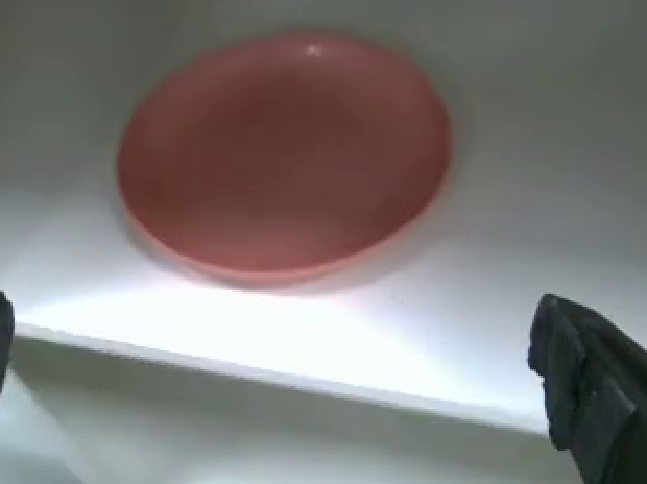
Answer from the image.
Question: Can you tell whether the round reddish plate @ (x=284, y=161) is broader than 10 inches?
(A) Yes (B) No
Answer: (B) No

